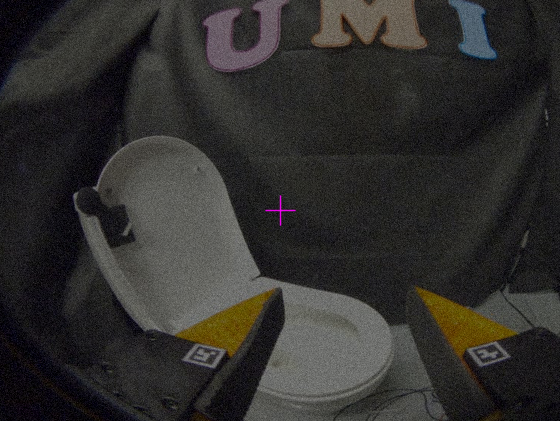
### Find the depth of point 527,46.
~34.3 cm.

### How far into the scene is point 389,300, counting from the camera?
~81.2 cm.

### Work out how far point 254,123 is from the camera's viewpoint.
~70.9 cm.

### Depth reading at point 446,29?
~42.5 cm.

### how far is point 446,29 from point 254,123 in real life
~69.7 cm.

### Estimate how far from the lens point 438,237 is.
~70.8 cm.

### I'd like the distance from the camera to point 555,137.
~46.3 cm.

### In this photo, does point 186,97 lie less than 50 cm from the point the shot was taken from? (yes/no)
No.

